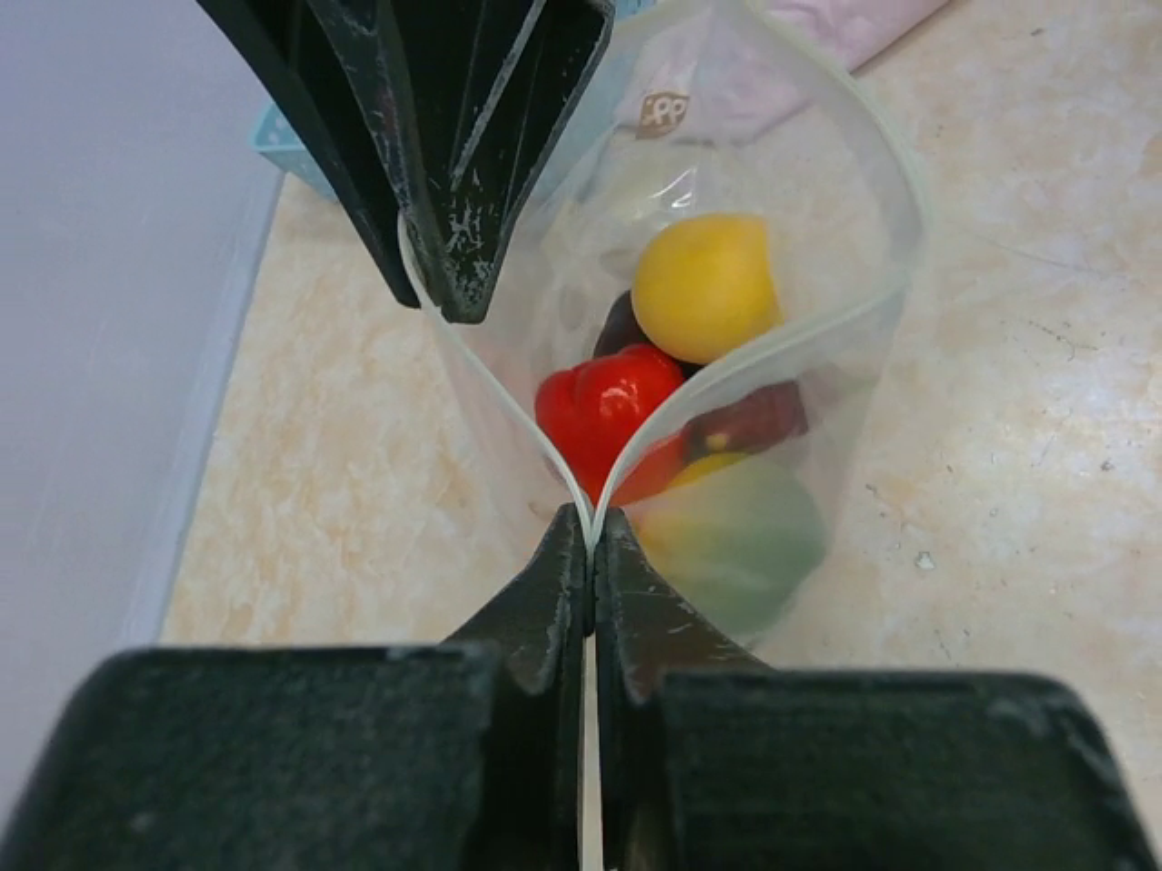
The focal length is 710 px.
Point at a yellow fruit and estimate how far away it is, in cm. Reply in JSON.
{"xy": [703, 294], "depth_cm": 25.4}
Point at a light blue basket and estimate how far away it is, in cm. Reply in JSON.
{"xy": [273, 137], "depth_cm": 57.7}
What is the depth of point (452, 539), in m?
0.457
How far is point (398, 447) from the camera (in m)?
0.502
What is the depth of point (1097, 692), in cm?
29.5
